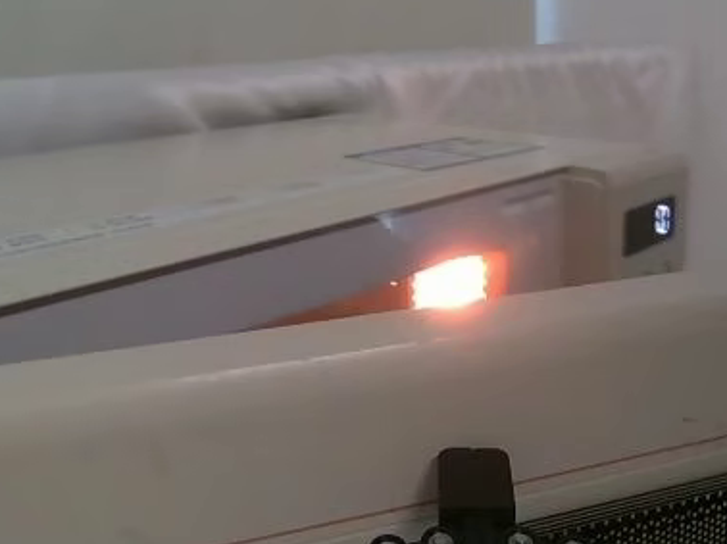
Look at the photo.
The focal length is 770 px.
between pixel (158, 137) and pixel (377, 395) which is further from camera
Pixel (158, 137)
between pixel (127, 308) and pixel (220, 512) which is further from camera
Pixel (127, 308)
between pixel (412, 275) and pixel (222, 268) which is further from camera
Pixel (412, 275)
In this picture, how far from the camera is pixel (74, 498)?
6.3 inches
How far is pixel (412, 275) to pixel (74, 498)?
6.5 inches
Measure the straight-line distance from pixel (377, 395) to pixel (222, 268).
3.5 inches
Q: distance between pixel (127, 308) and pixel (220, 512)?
3.0 inches
